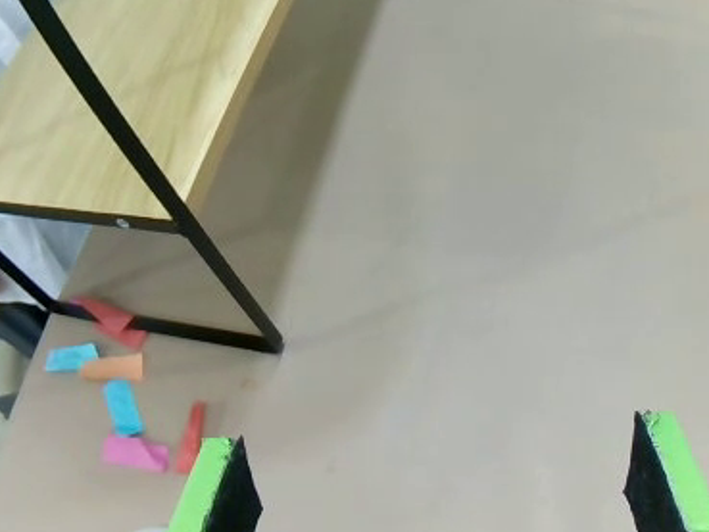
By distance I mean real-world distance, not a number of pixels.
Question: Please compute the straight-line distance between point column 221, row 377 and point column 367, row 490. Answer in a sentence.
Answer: The 3D distance between point column 221, row 377 and point column 367, row 490 comes to 13.0 centimetres.

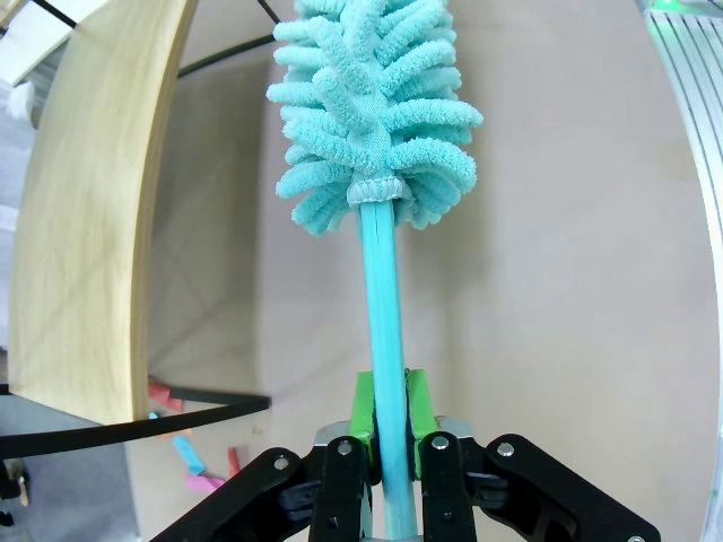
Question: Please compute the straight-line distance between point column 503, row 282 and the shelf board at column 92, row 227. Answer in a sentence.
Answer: The 3D distance between point column 503, row 282 and the shelf board at column 92, row 227 comes to 30.4 centimetres.

